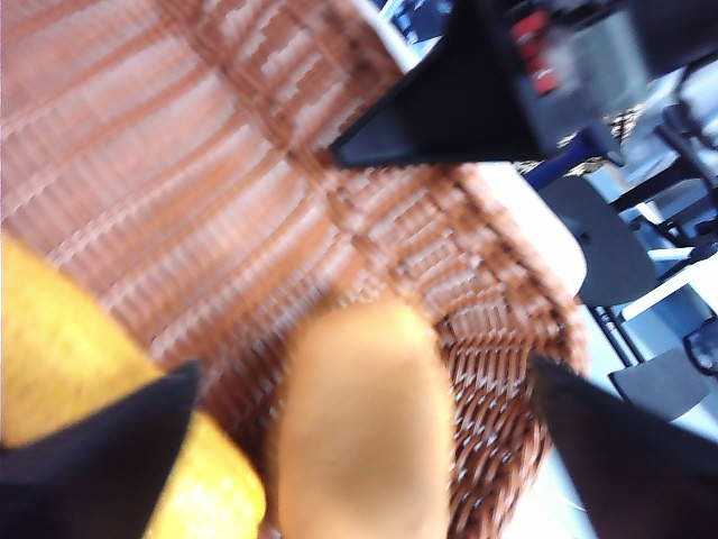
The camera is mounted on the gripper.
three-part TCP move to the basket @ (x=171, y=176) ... 85 millimeters to the left; 32 millimeters up; 107 millimeters forward
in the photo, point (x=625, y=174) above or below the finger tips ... above
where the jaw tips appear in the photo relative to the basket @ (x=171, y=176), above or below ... below
